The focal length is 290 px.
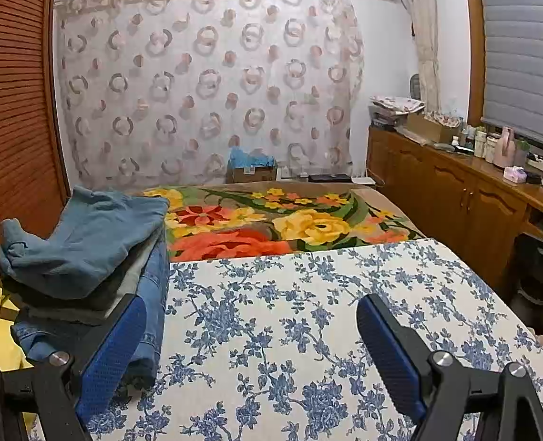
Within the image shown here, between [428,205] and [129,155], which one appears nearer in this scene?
[428,205]

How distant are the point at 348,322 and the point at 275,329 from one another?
92 mm

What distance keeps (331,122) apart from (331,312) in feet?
6.317

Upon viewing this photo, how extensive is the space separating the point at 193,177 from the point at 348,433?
6.580 feet

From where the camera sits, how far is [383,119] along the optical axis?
2.024m

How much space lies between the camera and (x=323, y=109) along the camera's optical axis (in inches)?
79.27

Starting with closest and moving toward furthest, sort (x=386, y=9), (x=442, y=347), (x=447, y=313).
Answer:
(x=442, y=347) → (x=447, y=313) → (x=386, y=9)

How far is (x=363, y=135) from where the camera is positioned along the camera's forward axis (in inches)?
86.14

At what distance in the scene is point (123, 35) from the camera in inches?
58.93

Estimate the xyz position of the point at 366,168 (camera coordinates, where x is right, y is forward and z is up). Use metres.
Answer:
(0.777, 2.309, 0.422)

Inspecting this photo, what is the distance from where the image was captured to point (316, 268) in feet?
1.476

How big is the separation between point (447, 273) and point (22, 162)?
119.4 centimetres

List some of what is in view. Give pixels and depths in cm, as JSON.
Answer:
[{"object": "blue-floral cloth", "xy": [305, 330], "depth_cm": 33.7}]

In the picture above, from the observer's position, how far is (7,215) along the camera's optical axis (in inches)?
24.79

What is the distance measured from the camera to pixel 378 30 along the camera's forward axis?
1.832 metres

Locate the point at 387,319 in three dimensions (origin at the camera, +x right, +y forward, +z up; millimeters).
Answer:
(39, 90, -33)

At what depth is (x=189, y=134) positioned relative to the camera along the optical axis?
191.8 centimetres
